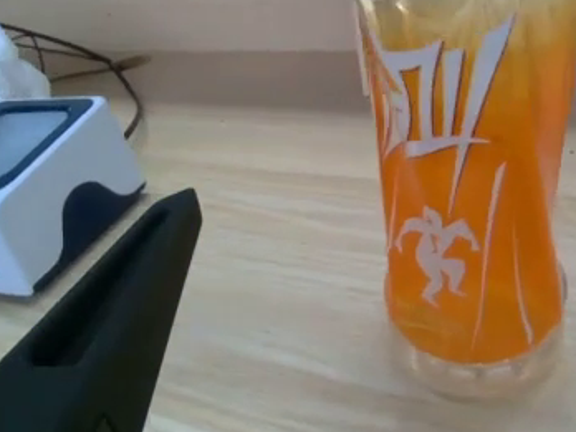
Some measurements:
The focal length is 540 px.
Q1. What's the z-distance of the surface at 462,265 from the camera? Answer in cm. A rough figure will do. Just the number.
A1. 16

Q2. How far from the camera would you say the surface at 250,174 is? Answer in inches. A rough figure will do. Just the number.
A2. 14

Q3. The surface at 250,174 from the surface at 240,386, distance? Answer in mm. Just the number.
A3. 170

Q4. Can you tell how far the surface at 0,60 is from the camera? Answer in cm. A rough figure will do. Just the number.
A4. 50

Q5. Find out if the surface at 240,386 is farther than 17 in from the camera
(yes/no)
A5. No

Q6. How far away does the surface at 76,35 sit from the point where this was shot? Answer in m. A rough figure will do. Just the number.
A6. 0.73

